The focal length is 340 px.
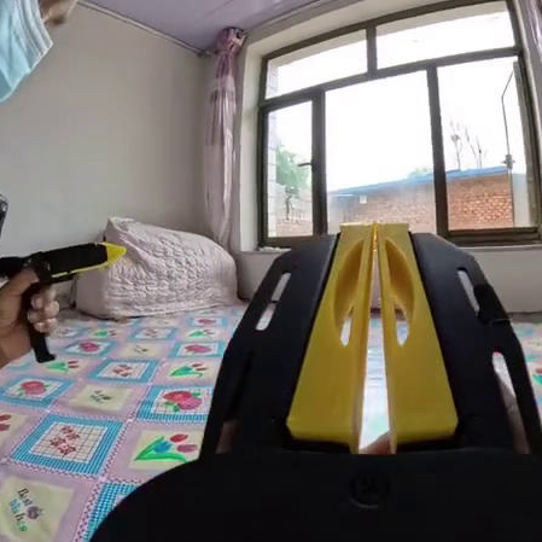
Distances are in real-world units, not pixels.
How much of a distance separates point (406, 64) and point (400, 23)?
13.85 inches

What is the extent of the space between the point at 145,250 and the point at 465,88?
231.2 centimetres

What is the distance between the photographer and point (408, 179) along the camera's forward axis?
2040 millimetres

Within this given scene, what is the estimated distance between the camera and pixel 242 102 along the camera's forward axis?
2601 millimetres

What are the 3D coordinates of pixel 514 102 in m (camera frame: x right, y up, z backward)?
(1.433, 1.038, -1.523)

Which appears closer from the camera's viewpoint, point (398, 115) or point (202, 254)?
point (398, 115)

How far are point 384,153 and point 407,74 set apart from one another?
0.598 meters

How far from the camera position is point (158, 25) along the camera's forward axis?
2.326 meters

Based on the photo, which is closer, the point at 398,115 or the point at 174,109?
the point at 398,115

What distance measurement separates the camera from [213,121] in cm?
260.6

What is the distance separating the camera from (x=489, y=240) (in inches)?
67.92

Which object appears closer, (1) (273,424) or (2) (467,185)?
(1) (273,424)

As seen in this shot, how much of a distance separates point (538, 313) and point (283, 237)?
1906mm

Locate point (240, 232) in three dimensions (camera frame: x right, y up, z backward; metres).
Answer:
(-0.243, 0.298, -2.704)

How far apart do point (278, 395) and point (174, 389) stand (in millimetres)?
1120

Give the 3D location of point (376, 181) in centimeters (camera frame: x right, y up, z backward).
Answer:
(70.1, 61.4, -219.4)

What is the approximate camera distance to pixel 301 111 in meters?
2.511

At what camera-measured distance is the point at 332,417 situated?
6.5 cm

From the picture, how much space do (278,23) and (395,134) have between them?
1361mm

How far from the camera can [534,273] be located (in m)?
1.438

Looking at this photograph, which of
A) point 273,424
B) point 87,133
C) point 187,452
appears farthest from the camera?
point 87,133

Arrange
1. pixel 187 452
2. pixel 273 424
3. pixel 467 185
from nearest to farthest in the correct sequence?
pixel 273 424 → pixel 187 452 → pixel 467 185

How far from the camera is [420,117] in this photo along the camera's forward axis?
6.314ft
